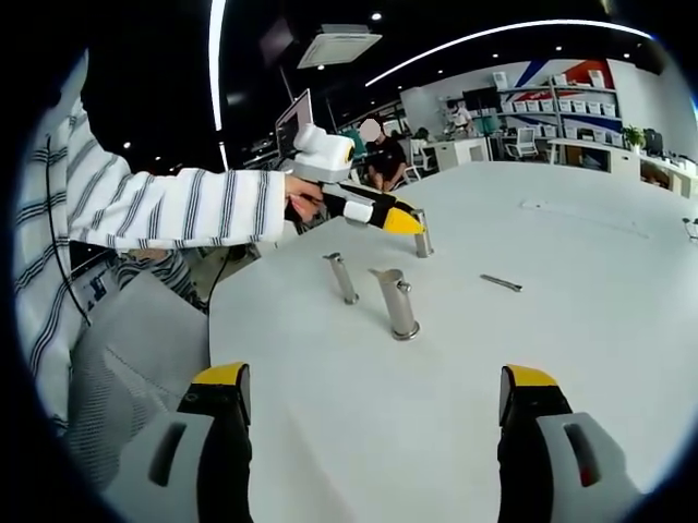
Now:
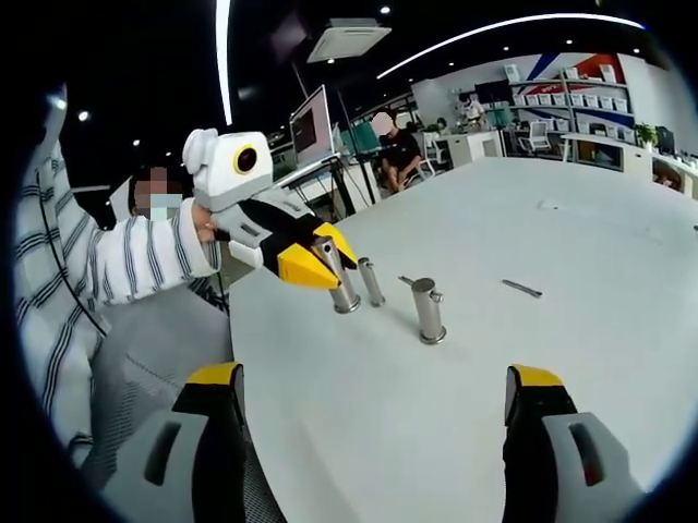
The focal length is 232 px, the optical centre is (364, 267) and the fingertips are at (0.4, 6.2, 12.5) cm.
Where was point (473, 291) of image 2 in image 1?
[450, 287]
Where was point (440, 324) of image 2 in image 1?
[412, 318]
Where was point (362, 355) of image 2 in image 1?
[333, 351]
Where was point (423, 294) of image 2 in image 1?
[391, 286]
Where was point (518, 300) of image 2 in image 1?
[496, 295]
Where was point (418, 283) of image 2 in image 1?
[385, 275]
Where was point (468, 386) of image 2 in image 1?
[443, 383]
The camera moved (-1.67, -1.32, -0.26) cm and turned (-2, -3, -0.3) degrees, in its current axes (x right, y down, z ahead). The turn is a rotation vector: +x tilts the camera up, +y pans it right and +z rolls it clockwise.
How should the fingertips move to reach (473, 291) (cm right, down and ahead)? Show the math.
Match in image 1: (450, 287)
Lens distortion: too large to triangulate
Estimated depth ≈ 24.2 cm
Right of the camera ≈ 12.5 cm
Down from the camera ≈ 2.8 cm
From the fingertips = (right, down, depth) - fingertips = (12.5, 2.8, 24.2) - (0.4, 6.2, 12.5) = (12.1, -3.4, 11.7) cm
Is that point where the fingertips would close? no
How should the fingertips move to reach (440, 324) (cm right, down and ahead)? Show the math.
Match in image 1: (412, 318)
Lens distortion: too large to triangulate
Estimated depth ≈ 19.7 cm
Right of the camera ≈ 6.9 cm
Down from the camera ≈ 5.1 cm
From the fingertips = (right, down, depth) - fingertips = (6.9, 5.1, 19.7) - (0.4, 6.2, 12.5) = (6.5, -1.1, 7.2) cm
Is that point where the fingertips would close? no
